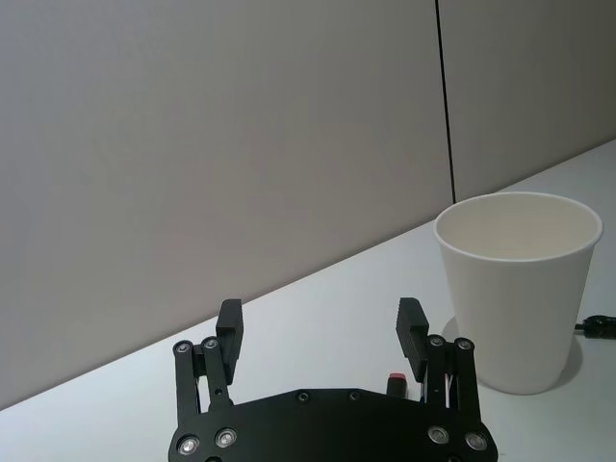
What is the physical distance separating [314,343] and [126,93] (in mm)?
270

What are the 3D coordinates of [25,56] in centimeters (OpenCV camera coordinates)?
(-21.4, -13.4, 28.5)

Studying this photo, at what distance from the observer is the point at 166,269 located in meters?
0.39

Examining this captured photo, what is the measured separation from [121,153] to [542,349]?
0.35 metres

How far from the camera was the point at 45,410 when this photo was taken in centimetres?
34.0

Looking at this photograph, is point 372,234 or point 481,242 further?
point 372,234

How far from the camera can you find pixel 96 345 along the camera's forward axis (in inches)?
15.07

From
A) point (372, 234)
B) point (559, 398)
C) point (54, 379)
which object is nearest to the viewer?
point (559, 398)

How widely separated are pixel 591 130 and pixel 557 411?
20.38 inches

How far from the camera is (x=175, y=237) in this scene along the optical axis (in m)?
0.38

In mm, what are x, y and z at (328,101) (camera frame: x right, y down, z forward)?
(23, -137, 395)

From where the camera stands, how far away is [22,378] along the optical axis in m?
0.36

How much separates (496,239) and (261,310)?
241 millimetres

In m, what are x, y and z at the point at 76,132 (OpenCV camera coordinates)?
(-0.193, -0.084, 0.315)

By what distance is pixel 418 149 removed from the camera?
0.46 metres

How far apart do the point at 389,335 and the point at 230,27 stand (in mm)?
304

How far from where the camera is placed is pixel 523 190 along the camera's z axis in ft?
1.68

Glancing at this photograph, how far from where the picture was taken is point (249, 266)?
42.3 cm

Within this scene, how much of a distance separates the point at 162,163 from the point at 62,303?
0.16 meters

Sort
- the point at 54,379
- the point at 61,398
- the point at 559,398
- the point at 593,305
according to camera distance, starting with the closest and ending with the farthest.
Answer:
the point at 559,398 < the point at 593,305 < the point at 61,398 < the point at 54,379

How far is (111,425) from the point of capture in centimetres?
30.5

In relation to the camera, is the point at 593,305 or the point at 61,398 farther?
the point at 61,398
